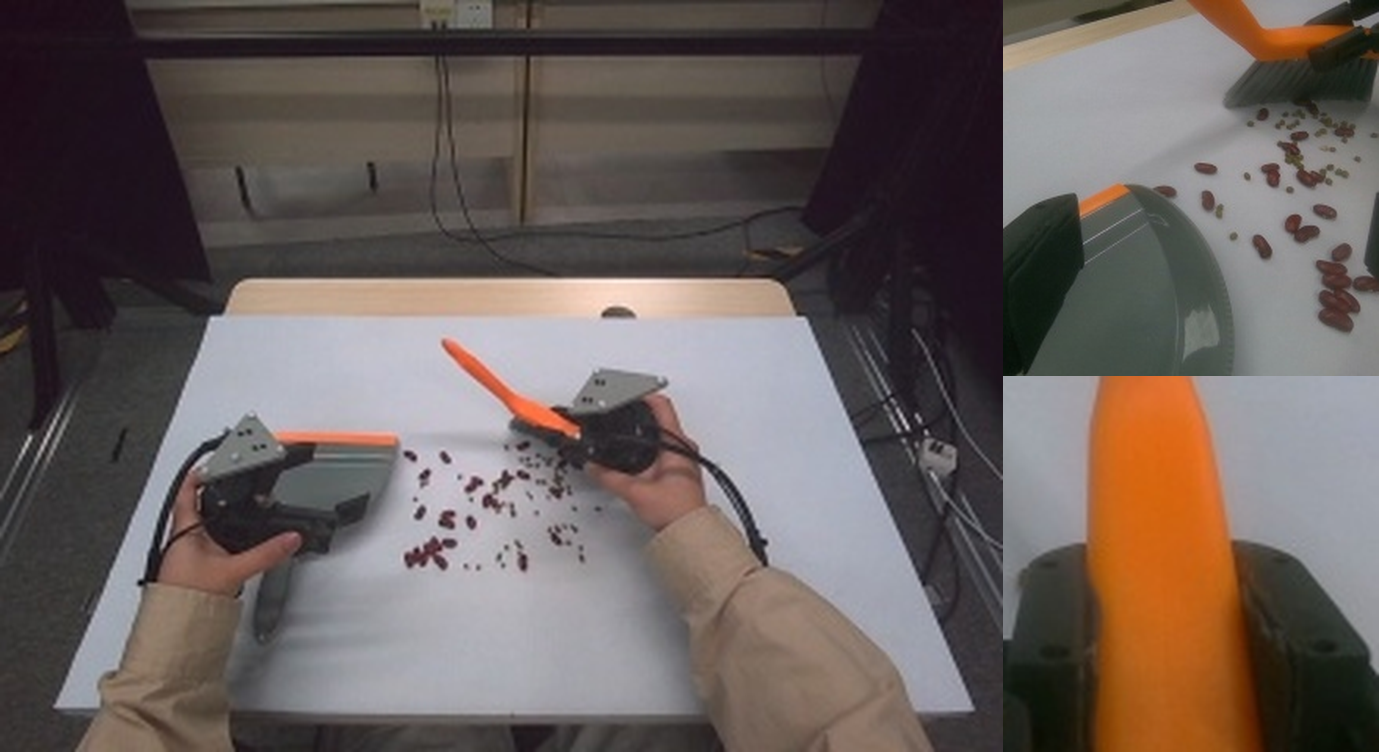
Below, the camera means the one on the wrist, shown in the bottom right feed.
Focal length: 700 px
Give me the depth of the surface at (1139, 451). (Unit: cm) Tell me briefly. Roughly 9.6 centimeters from the viewpoint.
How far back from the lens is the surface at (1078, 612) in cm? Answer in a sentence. Its depth is about 8.4 centimeters.
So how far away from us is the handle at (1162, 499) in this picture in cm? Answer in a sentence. It's about 9.3 centimeters away.
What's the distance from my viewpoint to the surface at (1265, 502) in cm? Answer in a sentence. It's roughly 21.5 centimeters from the lens.
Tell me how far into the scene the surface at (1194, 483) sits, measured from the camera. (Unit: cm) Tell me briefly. 9.5 centimeters or so.
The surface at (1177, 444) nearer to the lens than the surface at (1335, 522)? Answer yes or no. Yes
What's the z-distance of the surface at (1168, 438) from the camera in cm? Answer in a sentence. I'd say 9.7 centimeters.
